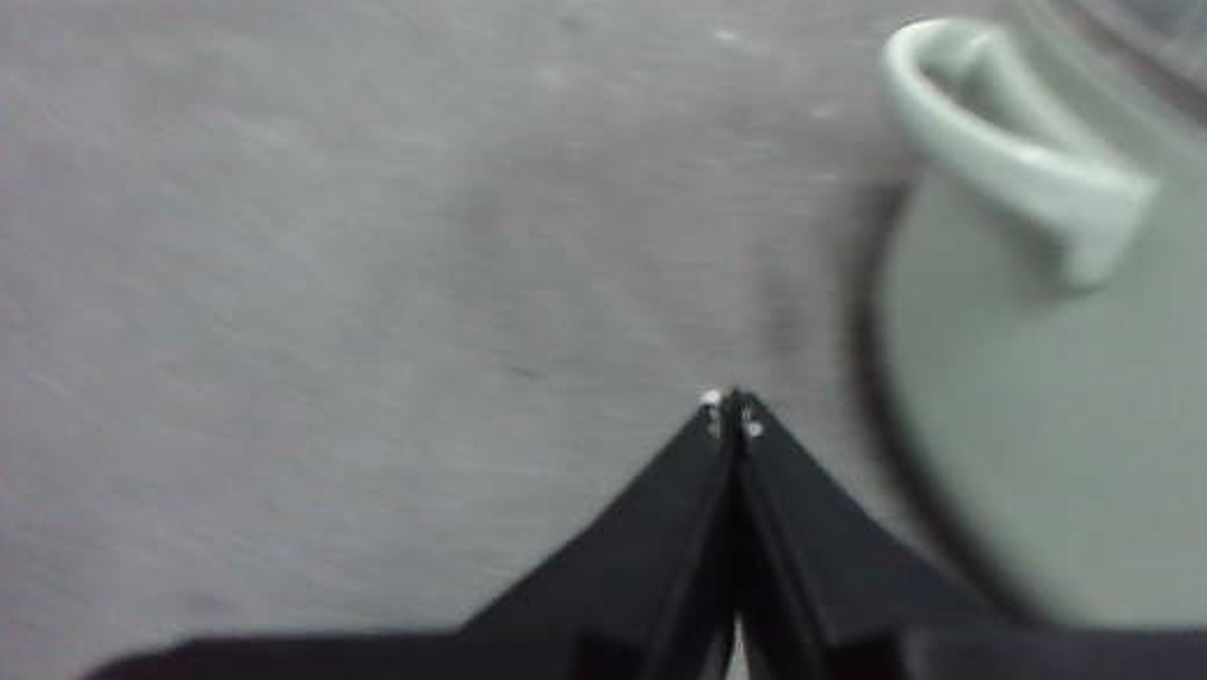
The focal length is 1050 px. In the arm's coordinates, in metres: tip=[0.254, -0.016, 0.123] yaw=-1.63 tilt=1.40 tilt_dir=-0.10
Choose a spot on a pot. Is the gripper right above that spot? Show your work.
Pot: at (1133, 381)
Spot straight below the gripper: below the picture
Error right in the picture: about 0.089 m
Error up in the picture: about 0.065 m
Picture right, in the arm's axes = (cos(yaw), sin(yaw)) = (cos(-1.63), sin(-1.63)) = (-0.059, -0.998)
Picture up, in the arm's axes = (-sin(yaw), cos(yaw)) = (0.998, -0.059)
Move = error right * picture right + error up * picture up = 0.089 * (-0.059, -0.998) + 0.065 * (0.998, -0.059) = (0.060, -0.093) m
Target = tip + move = (0.254, -0.016) + (0.060, -0.093) = (0.314, -0.109) m
Length of the move = sqrt(0.060^2 + (-0.093)^2) = 0.111 m
Lined up (within 0.02 m)? 0.111 >= 0.02, so no
